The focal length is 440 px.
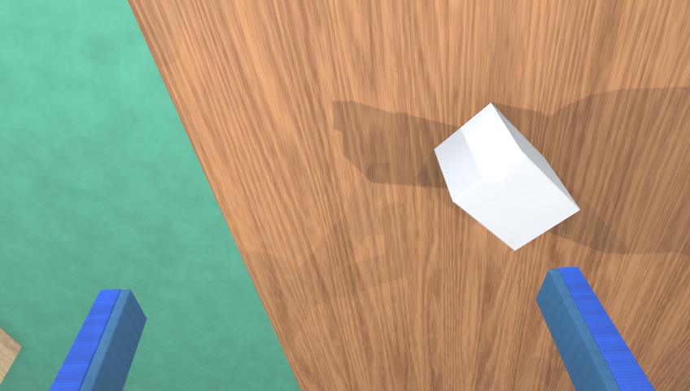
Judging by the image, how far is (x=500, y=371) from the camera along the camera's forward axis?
1.272 feet

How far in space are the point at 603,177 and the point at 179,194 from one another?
920mm

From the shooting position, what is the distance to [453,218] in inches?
10.56

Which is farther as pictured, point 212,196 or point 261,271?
point 212,196

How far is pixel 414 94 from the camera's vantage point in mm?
215

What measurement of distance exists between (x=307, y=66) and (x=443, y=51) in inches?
2.45

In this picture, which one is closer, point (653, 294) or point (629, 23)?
point (629, 23)

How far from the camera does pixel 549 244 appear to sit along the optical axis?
0.941 feet

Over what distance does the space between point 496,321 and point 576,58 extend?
0.208m

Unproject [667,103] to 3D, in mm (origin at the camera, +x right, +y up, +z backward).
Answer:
(163, 46, -224)

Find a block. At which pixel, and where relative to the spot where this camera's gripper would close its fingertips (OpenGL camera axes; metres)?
(503, 179), offset (0.070, 0.031, -0.084)

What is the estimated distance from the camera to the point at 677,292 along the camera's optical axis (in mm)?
325

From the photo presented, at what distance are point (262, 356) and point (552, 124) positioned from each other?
139.6 cm

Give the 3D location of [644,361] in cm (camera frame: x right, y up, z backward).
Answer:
(26.1, -14.5, -38.7)

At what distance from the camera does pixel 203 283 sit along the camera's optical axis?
3.959 feet

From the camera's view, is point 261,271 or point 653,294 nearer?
point 261,271

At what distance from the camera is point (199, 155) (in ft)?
0.760

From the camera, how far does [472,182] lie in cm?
19.8
